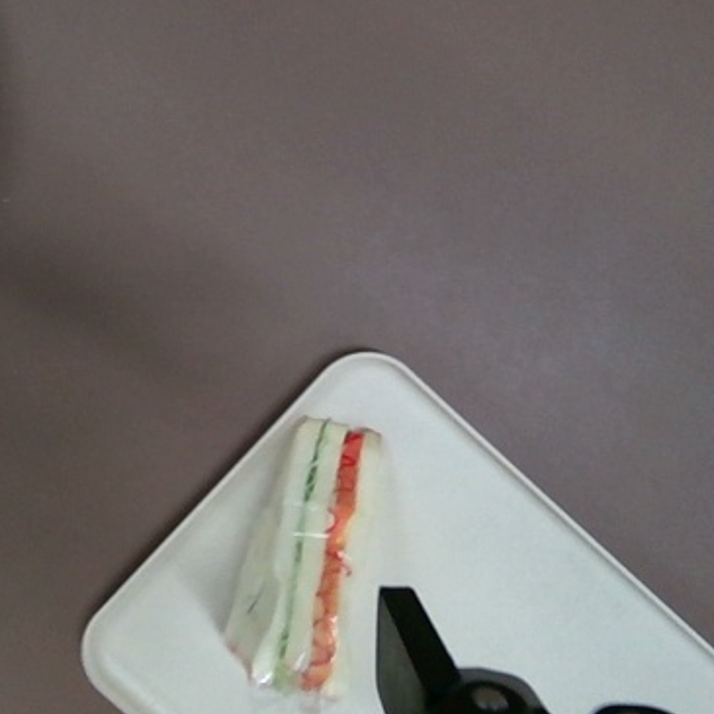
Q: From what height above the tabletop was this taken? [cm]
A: 43.8
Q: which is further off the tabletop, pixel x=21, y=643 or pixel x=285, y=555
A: pixel x=285, y=555
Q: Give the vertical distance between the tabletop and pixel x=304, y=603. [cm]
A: 7.8
